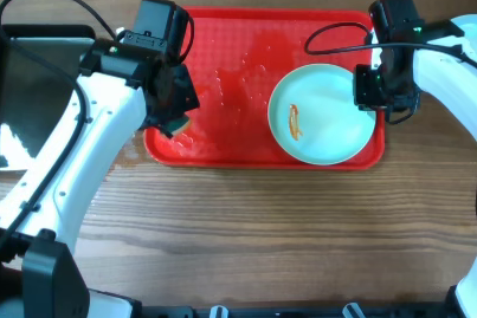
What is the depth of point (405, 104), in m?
0.825
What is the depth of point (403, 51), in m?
0.659
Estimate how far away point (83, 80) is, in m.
0.524
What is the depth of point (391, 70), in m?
0.685
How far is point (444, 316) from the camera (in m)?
0.713
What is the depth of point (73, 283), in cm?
44.0
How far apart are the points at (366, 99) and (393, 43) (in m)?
0.164
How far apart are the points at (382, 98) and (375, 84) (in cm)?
2.5
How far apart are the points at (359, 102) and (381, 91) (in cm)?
3.8
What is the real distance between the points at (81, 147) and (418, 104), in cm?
53.0
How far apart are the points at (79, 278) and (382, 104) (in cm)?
52.0
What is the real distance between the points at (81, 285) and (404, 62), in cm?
44.1
